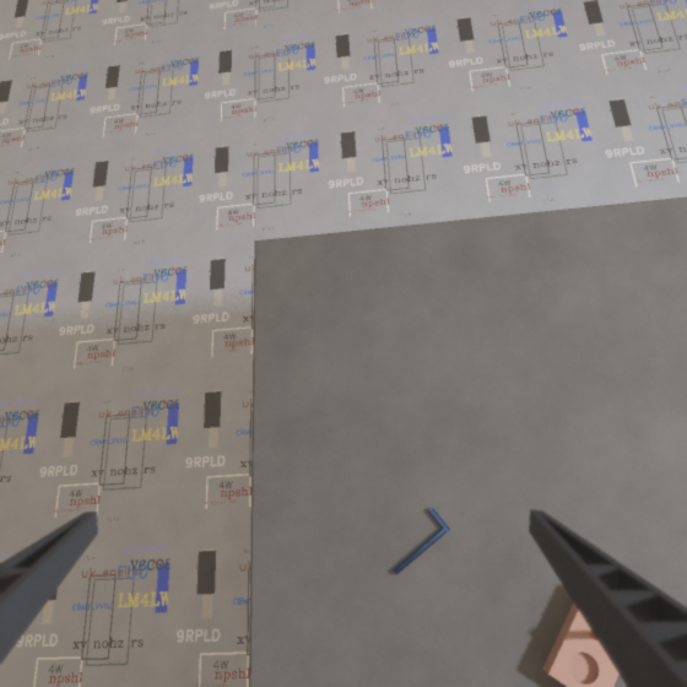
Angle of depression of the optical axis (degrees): 69
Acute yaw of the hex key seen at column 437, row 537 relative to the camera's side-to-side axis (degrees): 38
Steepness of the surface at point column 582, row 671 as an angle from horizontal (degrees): 0
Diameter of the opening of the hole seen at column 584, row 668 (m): 0.02
